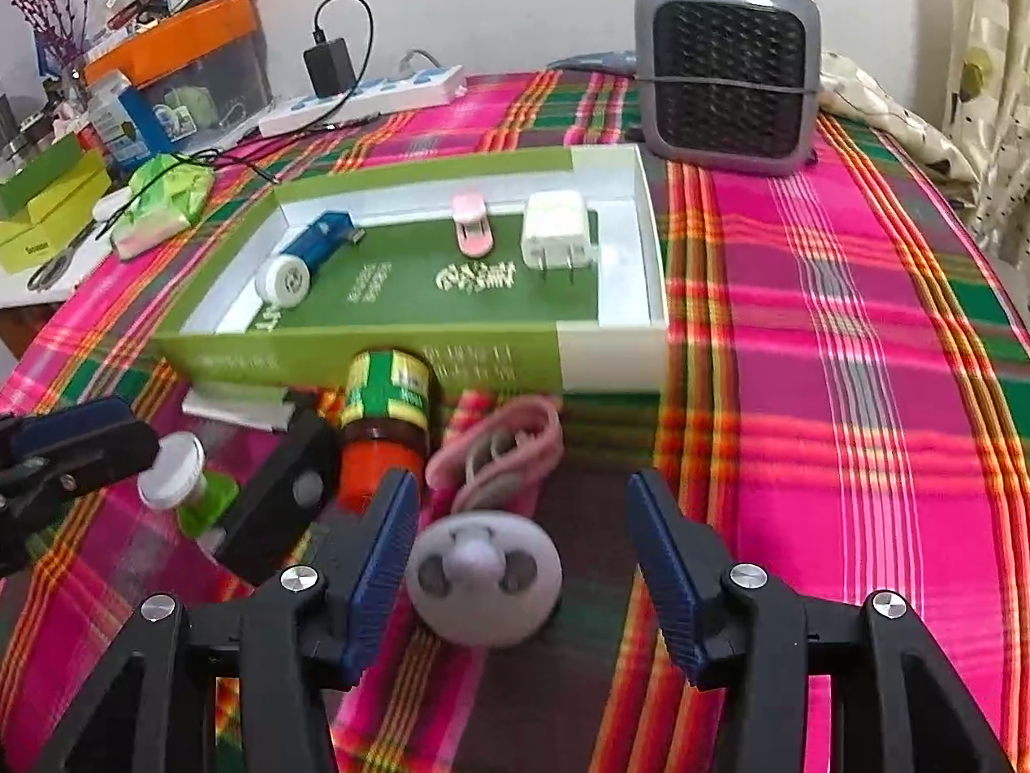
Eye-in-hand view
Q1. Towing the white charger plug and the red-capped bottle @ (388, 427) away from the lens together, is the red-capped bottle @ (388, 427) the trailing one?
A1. Yes

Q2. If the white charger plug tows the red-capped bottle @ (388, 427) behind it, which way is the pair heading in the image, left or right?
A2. Right

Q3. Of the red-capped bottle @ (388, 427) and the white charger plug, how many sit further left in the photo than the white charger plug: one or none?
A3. One

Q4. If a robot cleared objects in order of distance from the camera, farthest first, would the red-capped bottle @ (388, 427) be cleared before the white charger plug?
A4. No

